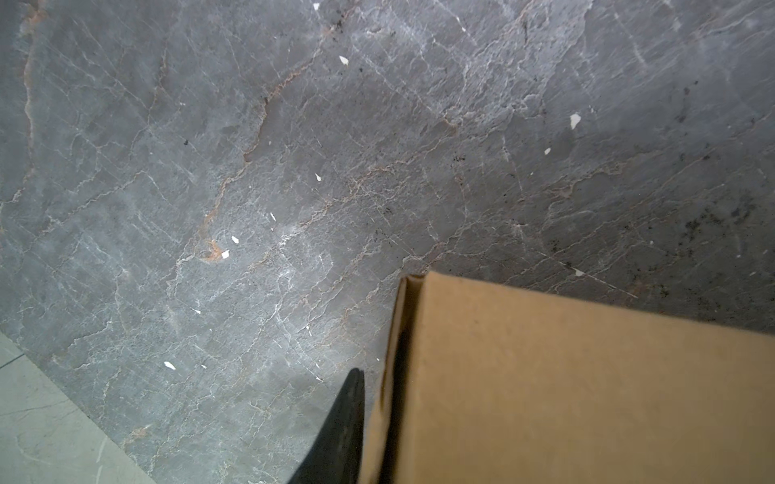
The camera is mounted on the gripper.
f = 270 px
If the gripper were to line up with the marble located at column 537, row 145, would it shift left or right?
right
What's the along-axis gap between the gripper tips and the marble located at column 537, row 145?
3.0in
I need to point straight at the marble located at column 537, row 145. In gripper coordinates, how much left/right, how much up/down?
3.0in right, 2.4in up
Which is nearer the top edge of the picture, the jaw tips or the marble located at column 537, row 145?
the marble located at column 537, row 145
